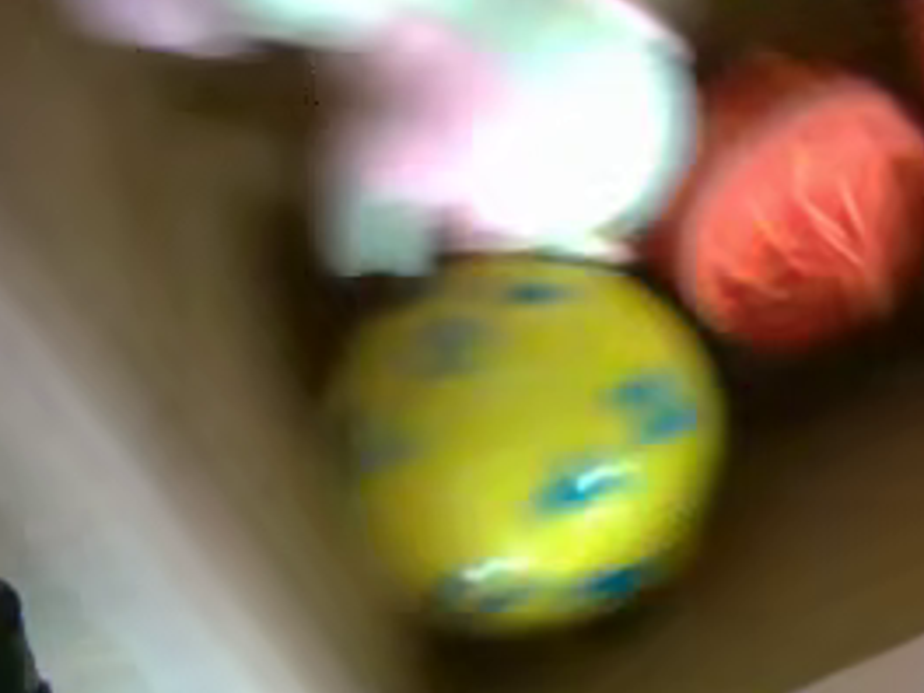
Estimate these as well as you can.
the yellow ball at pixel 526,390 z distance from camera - 18.4 cm
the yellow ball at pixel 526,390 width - 6.2 cm
